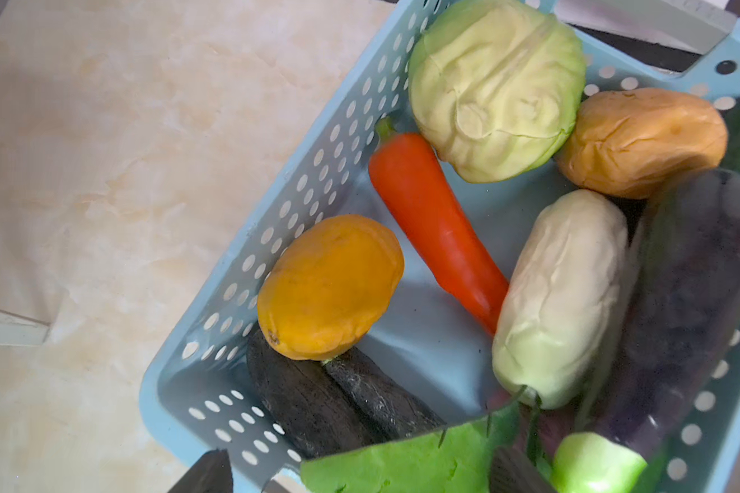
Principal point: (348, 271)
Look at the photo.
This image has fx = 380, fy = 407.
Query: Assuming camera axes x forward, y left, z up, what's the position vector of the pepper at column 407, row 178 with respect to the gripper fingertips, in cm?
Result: (11.9, -3.0, 9.3)
